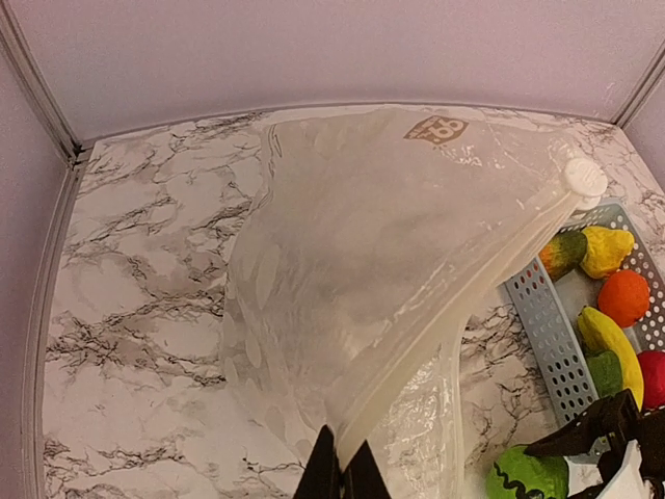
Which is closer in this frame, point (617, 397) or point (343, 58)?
point (617, 397)

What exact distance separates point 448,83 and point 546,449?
0.563 metres

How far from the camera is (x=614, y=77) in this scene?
53.0 cm

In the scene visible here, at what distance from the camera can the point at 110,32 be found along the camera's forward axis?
35.5 cm

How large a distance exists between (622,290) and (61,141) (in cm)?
87.6

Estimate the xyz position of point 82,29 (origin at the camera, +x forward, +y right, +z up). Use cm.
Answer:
(33.4, -36.6, 32.3)

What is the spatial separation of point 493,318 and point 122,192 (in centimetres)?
51.2

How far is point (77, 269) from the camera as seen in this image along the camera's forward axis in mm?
366

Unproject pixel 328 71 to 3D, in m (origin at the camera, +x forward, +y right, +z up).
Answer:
(0.500, -0.016, 0.291)

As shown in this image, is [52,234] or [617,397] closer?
[617,397]

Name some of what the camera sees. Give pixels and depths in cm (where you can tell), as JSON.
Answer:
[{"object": "banana", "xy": [608, 338], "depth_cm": 30.5}, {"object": "red apple", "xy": [653, 377]}, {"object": "zipper", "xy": [468, 301]}]

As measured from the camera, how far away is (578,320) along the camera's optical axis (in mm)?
359

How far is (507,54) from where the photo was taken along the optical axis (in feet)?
1.624

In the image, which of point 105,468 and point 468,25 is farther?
point 468,25

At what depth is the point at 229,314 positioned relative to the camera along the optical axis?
0.345 m

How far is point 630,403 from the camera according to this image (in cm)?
19.3

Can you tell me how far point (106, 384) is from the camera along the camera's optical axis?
1.005 ft

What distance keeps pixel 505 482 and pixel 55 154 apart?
0.771 meters
